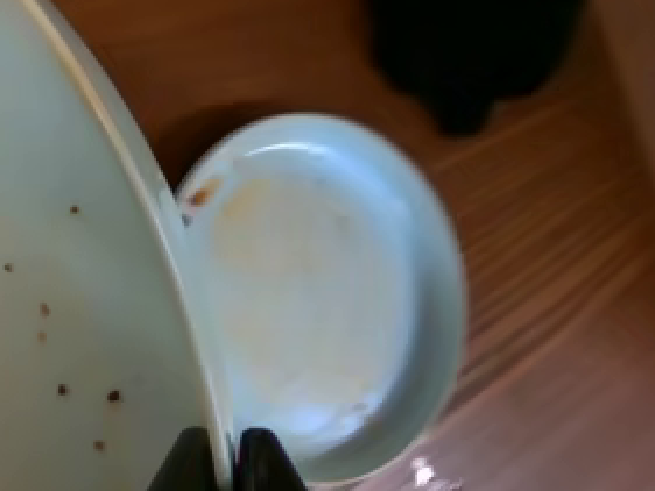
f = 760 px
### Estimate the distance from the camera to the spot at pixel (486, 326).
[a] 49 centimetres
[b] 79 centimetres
[a]

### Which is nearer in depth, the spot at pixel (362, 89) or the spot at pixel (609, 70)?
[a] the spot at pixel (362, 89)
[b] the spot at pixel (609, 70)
[a]

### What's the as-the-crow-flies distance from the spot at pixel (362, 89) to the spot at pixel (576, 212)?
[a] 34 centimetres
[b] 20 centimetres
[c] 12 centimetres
[b]

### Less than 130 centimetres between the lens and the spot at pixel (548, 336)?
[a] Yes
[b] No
[a]

